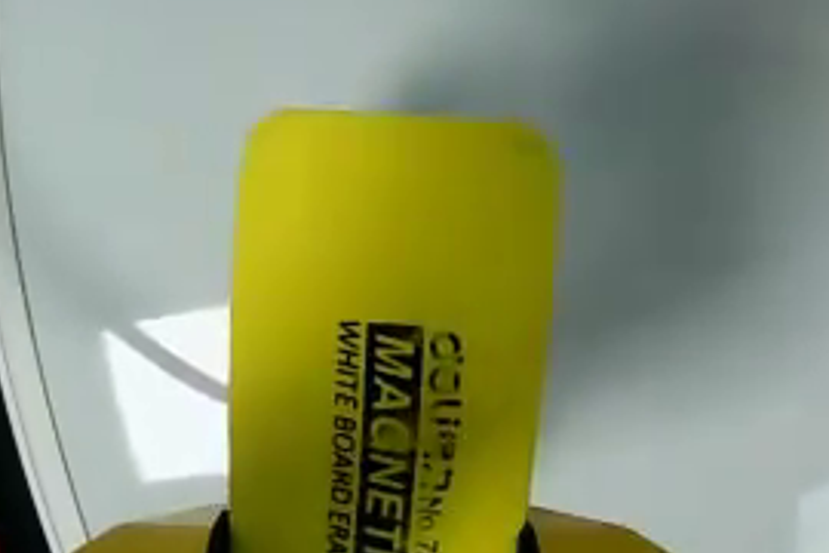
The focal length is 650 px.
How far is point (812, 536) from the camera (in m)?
0.176
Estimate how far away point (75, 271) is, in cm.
18.0
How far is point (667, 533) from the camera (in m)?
0.177
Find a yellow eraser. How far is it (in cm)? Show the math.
Position in the image: (394, 238)
Endpoints: (231, 414), (535, 432)
Size in pixels = √((535 - 231)² + (432 - 414)²) = 305 px
True size ≈ 4.3 cm
Distance = focal length · true size / size in pixels = 650 · 4.3 / 305 = 9.2 cm
